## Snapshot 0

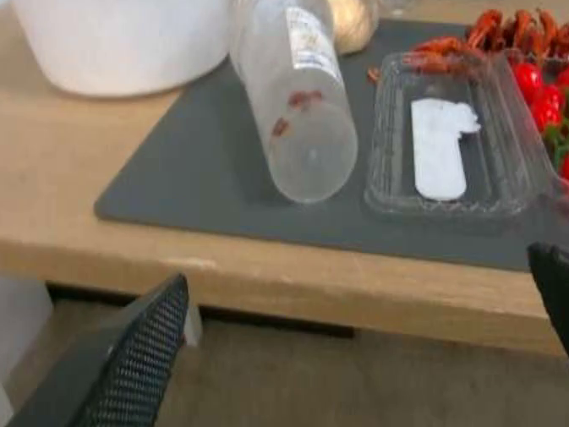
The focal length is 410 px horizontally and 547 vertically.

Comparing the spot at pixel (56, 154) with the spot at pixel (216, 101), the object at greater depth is the spot at pixel (216, 101).
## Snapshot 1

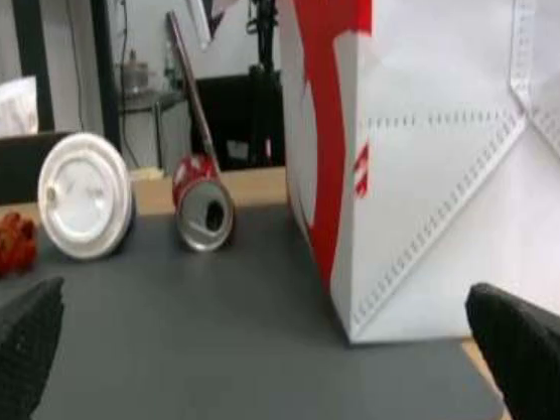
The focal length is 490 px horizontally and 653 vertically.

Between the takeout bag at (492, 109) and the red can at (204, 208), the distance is 261 mm.
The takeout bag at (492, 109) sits 275 mm from the camera.
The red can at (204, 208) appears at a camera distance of 459 mm.
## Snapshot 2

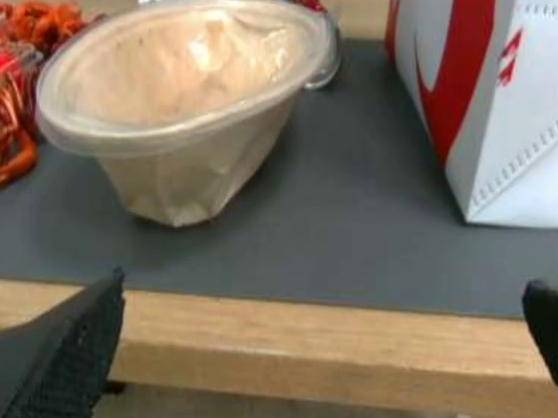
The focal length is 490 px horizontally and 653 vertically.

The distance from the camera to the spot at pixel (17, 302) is 241 mm.
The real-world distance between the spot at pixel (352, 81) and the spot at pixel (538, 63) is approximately 237 mm.
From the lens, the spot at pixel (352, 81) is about 480 mm away.
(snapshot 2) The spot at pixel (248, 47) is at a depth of 374 mm.
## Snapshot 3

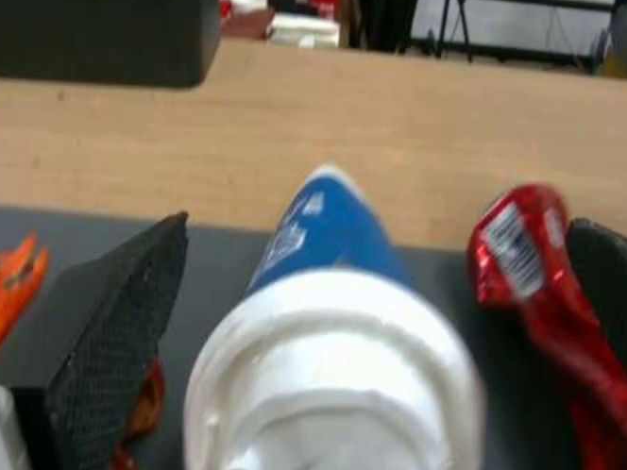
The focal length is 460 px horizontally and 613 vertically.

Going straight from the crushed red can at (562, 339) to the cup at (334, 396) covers 114 mm.
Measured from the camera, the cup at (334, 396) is 118 mm away.
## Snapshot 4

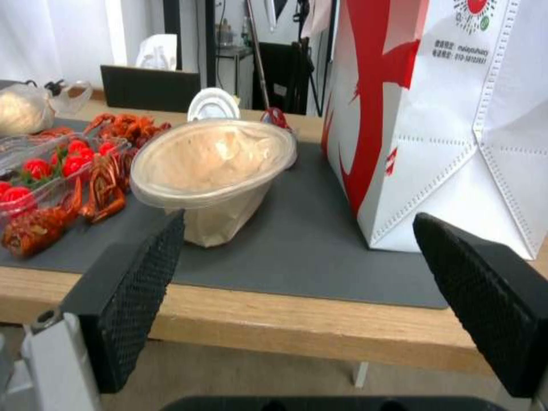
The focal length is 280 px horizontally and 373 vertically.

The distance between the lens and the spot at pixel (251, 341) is 219 mm.
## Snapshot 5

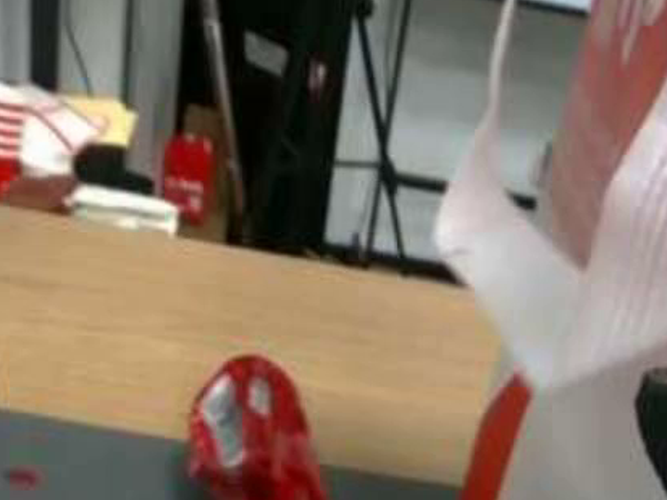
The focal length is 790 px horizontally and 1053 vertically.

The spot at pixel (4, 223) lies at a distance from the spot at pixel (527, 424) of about 440 mm.
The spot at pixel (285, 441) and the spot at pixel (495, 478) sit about 92 mm from each other.
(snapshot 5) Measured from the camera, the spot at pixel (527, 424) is 295 mm away.
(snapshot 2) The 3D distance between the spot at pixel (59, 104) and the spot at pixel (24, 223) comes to 75 mm.
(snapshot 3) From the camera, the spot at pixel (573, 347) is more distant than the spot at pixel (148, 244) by 75 mm.
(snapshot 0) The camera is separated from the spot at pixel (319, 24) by 297 mm.
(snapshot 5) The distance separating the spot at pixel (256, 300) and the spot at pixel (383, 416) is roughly 139 mm.
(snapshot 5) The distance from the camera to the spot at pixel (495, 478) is 322 mm.
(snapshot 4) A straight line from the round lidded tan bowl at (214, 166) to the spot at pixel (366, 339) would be 237 mm long.
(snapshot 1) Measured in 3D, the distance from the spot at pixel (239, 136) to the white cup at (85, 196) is 2261 mm.
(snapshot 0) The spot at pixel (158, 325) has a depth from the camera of 105 mm.
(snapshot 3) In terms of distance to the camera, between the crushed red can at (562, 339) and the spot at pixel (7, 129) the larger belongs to the spot at pixel (7, 129).
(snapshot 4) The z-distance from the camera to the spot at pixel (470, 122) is 262 mm.
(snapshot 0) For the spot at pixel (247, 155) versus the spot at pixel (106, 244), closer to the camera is the spot at pixel (106, 244).
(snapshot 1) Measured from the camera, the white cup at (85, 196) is 442 mm away.
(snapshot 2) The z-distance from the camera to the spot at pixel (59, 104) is 249 mm.
